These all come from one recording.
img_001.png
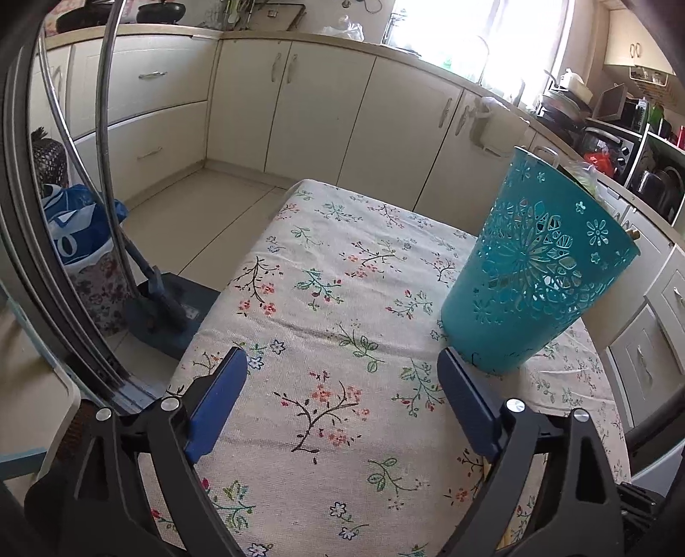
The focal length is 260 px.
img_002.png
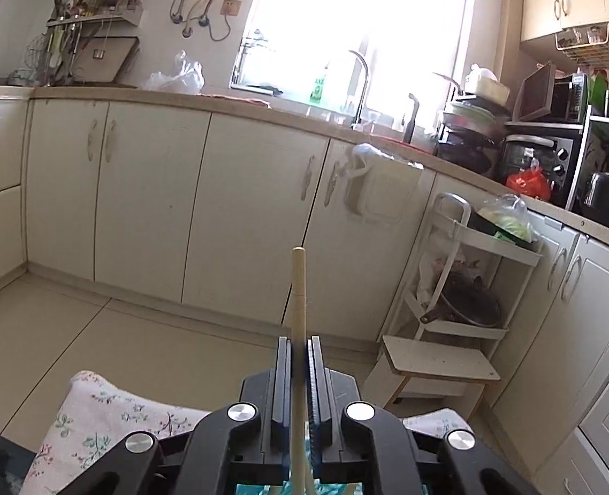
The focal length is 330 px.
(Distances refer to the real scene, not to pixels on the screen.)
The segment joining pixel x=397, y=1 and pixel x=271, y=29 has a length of 26.9 in.
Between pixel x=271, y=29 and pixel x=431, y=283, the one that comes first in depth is pixel x=431, y=283.
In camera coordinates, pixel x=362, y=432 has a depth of 2.8 in.
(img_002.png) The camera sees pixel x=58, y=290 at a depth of 41.5 in.
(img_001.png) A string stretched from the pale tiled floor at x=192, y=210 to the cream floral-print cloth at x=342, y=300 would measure 40.2 in.
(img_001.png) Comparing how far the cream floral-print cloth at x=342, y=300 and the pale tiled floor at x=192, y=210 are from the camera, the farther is the pale tiled floor.
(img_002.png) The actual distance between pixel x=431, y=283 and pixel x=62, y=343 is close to 47.2 in.
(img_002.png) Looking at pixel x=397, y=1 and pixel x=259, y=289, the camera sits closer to pixel x=259, y=289.
